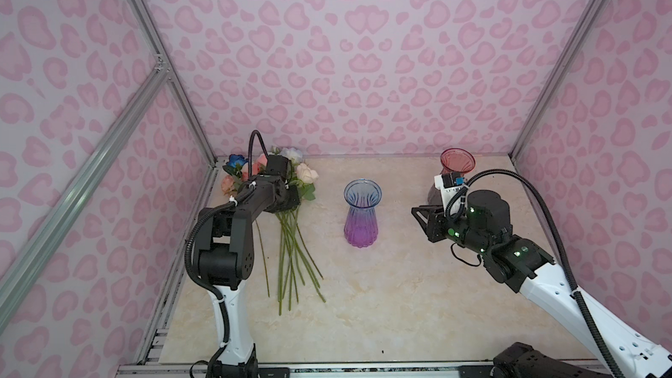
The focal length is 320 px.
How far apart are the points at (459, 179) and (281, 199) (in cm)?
47.0
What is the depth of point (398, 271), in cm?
93.6
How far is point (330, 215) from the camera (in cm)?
106.6
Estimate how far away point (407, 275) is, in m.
0.93
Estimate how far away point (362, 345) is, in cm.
81.1
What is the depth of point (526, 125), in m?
1.15
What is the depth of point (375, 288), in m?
0.91
